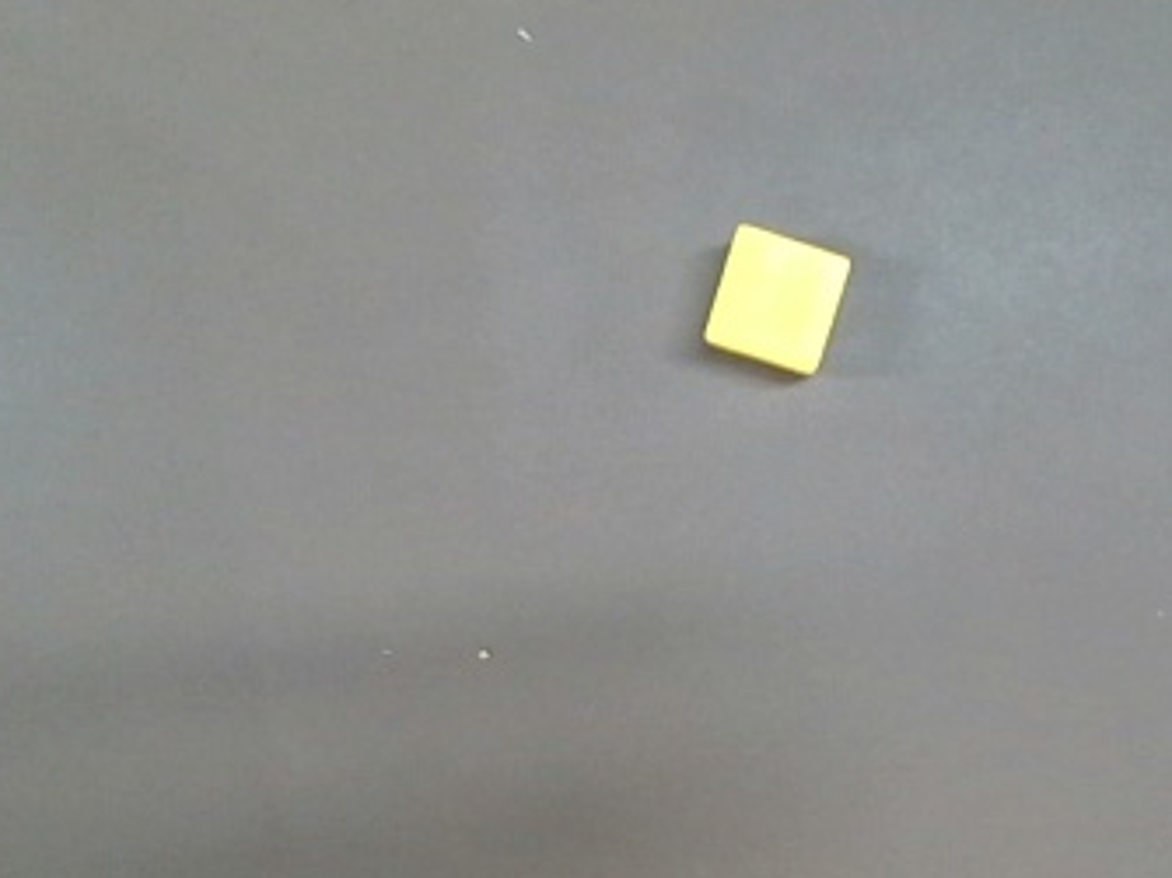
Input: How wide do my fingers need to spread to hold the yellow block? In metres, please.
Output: Probably around 0.046 meters.
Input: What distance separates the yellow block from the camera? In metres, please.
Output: 0.560 meters, roughly.
